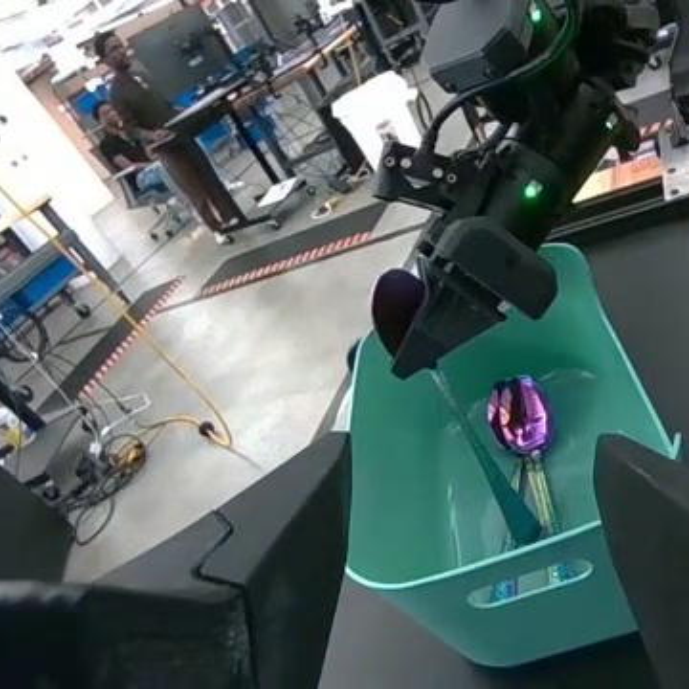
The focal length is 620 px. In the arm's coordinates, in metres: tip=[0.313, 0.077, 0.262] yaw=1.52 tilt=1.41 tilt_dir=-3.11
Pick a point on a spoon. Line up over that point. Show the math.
Spoon: pixel (399, 295)
Spot straight below the gripper: below the image
Error right in the image ~ -0.062 m
Error up in the image ~ 0.256 m
Image right, in the arm's axes = (cos(yaw), sin(yaw)) = (cos(1.52), sin(1.52)) = (0.051, 0.999)
Image up, in the arm's axes = (-sin(yaw), cos(yaw)) = (-0.999, 0.051)
Move = error right * image right + error up * image up = -0.062 * (0.051, 0.999) + 0.256 * (-0.999, 0.051) = (-0.259, -0.049) m
Goal = tip + move = (0.313, 0.077) + (-0.259, -0.049) = (0.054, 0.028) m
Distance to move = sqrt((-0.259)**2 + (-0.049)**2) = 0.264 m
Lined up before the move (within 0.02 m)? 0.264 >= 0.02, so no
